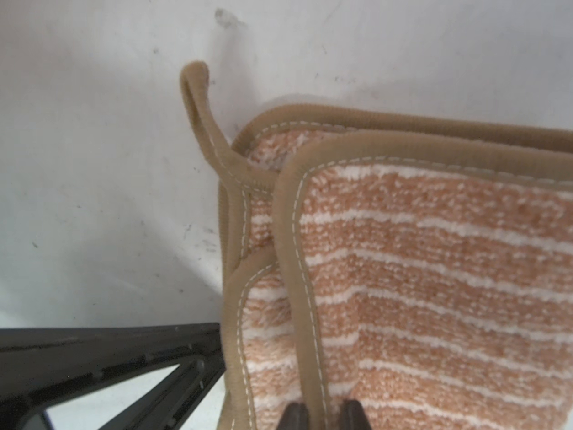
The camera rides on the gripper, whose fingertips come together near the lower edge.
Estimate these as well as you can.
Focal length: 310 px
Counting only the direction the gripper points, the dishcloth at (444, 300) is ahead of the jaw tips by 13mm.
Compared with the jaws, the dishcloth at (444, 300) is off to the right.
